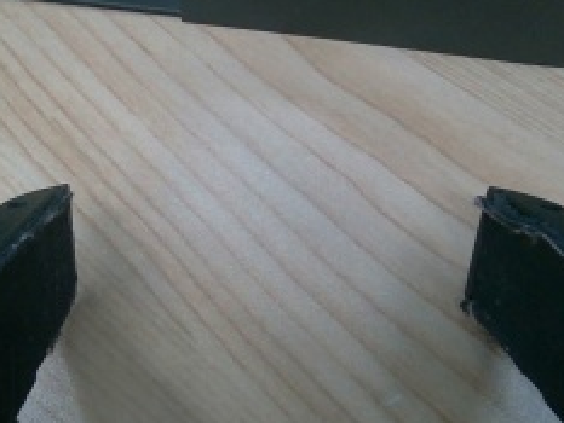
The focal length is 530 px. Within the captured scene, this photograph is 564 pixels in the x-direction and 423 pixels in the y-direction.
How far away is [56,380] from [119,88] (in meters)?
0.070

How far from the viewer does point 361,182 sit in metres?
0.118

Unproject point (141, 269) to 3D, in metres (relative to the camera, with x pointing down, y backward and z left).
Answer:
(0.012, -0.105, 0.029)

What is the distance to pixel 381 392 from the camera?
0.099 metres

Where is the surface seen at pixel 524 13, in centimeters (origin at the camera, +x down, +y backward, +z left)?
(-4.6, -12.6, -5.5)

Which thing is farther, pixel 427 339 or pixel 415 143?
pixel 415 143

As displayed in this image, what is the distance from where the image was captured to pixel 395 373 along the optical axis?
100 mm

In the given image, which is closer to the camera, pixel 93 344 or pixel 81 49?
pixel 93 344

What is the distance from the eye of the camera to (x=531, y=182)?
121 millimetres

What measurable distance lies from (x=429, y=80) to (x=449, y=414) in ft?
0.252

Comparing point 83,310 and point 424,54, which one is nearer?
point 83,310

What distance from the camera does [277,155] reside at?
0.120 meters

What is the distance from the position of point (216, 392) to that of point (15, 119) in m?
0.079

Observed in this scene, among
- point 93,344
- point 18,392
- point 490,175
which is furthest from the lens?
point 490,175

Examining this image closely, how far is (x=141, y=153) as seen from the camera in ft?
0.385

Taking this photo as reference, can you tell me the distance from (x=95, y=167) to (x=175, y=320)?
0.040m

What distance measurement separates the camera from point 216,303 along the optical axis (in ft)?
0.339

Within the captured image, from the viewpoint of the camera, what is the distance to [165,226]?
11.0cm

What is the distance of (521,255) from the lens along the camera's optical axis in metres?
0.076

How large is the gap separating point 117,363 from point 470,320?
0.222 feet

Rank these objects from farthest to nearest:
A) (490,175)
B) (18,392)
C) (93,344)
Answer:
1. (490,175)
2. (93,344)
3. (18,392)

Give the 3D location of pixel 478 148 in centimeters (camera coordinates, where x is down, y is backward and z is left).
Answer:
(-1.4, -12.5, -4.4)

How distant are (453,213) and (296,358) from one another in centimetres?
4.6
